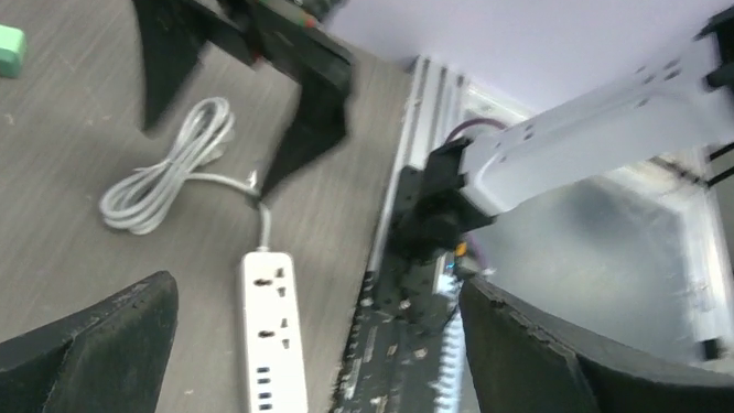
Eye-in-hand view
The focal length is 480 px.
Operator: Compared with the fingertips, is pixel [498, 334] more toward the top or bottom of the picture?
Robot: bottom
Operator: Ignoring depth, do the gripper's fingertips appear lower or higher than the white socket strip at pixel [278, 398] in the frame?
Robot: higher
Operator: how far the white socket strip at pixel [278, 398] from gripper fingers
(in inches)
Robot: 11.8 inches
